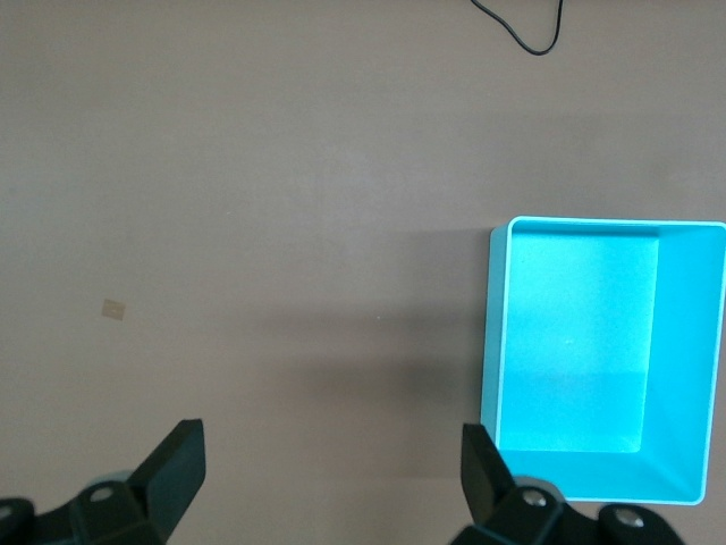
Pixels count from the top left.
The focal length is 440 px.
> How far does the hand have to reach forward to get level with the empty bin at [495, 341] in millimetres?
348 millimeters
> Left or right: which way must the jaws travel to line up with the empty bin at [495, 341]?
Right
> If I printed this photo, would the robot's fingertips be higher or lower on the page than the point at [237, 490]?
Higher
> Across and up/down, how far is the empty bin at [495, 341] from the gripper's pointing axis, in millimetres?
Right by 167 millimeters and down by 60 millimeters
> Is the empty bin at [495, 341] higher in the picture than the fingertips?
Yes
